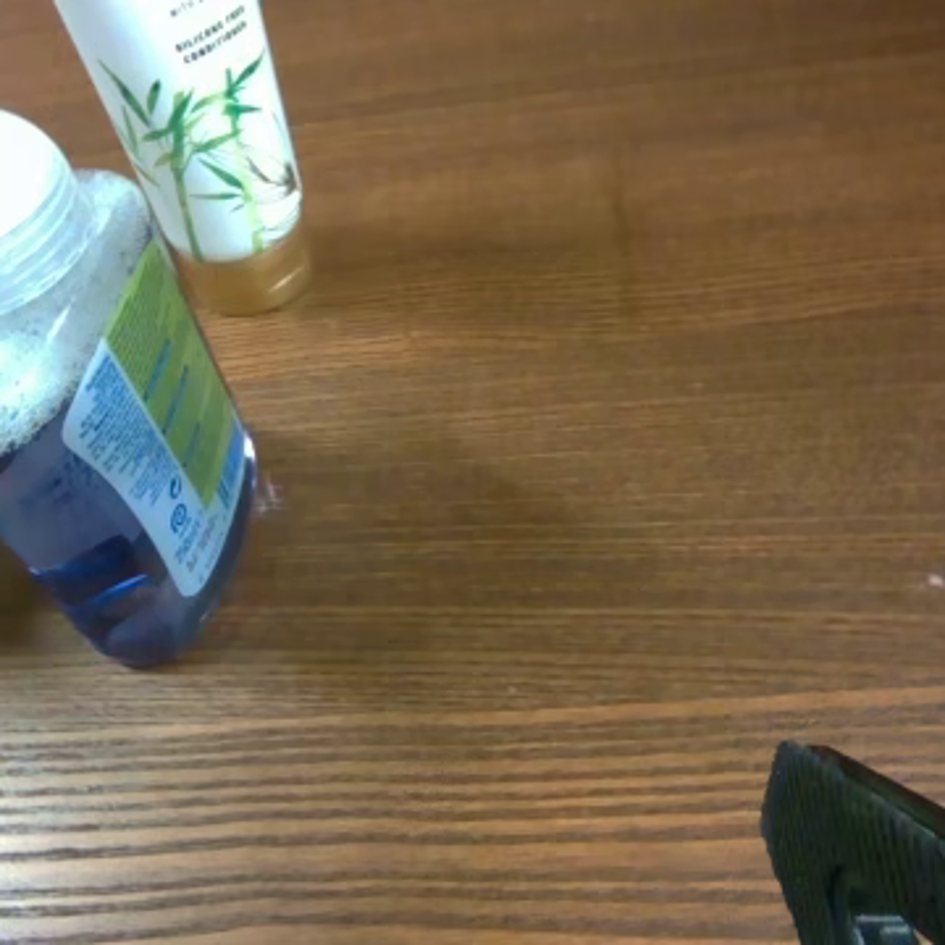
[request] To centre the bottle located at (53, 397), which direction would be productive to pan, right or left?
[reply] Left.
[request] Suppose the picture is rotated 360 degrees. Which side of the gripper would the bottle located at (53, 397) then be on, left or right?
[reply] Left.
